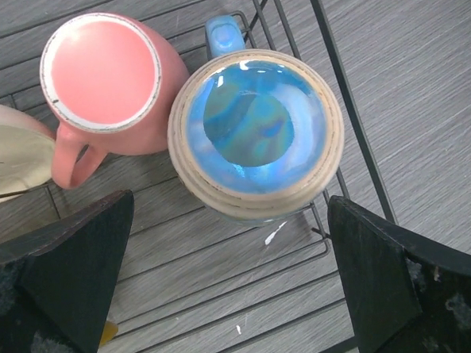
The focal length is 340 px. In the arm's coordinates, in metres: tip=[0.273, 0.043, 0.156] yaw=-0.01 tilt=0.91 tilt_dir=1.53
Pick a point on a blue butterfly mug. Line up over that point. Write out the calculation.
Blue butterfly mug: at (256, 127)
Spot straight below the gripper: (227, 201)
Offset right in the image ~ 0.014 m
Offset up in the image ~ 0.034 m
Image right, in the arm's axes = (cos(yaw), sin(yaw)) = (cos(-0.01), sin(-0.01)) = (1.000, -0.010)
Image up, in the arm's axes = (-sin(yaw), cos(yaw)) = (0.010, 1.000)
Move = offset right * image right + offset up * image up = 0.014 * (1.000, -0.010) + 0.034 * (0.010, 1.000) = (0.014, 0.034) m
Target = tip + move = (0.273, 0.043) + (0.014, 0.034) = (0.287, 0.077) m
Distance to move = sqrt(0.014**2 + 0.034**2) = 0.037 m
Lined up before moving (within 0.02 m)? 0.037 >= 0.02, so no
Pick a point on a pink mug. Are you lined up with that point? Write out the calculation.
Pink mug: at (114, 73)
Spot straight below the gripper: (227, 201)
Offset right in the image ~ -0.054 m
Offset up in the image ~ 0.060 m
Image right, in the arm's axes = (cos(yaw), sin(yaw)) = (cos(-0.01), sin(-0.01)) = (1.000, -0.010)
Image up, in the arm's axes = (-sin(yaw), cos(yaw)) = (0.010, 1.000)
Move = offset right * image right + offset up * image up = -0.054 * (1.000, -0.010) + 0.060 * (0.010, 1.000) = (-0.053, 0.061) m
Target = tip + move = (0.273, 0.043) + (-0.053, 0.061) = (0.220, 0.104) m
Distance to move = sqrt((-0.053)**2 + 0.061**2) = 0.081 m
Lined up (within 0.02 m)? 0.081 >= 0.02, so no
